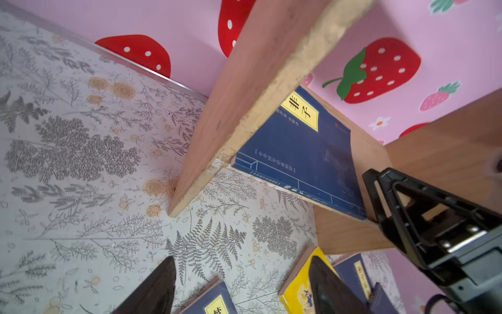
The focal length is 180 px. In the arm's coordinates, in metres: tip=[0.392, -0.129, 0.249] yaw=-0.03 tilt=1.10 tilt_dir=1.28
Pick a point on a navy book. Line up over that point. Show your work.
Navy book: at (298, 152)
Going straight down, the gripper lands at: (169, 281)
Error right in the picture ≈ 0.077 m
Error up in the picture ≈ 0.107 m
Picture right, in the arm's axes = (cos(yaw), sin(yaw)) = (cos(-0.03), sin(-0.03)) = (1.000, -0.030)
Picture up, in the arm's axes = (-sin(yaw), cos(yaw)) = (0.030, 1.000)
Move = error right × picture right + error up × picture up = 0.077 × (1.000, -0.030) + 0.107 × (0.030, 1.000) = (0.080, 0.105) m
New position = tip + move = (0.392, -0.129) + (0.080, 0.105) = (0.472, -0.024) m
Length of the move = √(0.080² + 0.105²) = 0.132 m
Already lined up (within 0.02 m)? 0.132 ≥ 0.02, so no
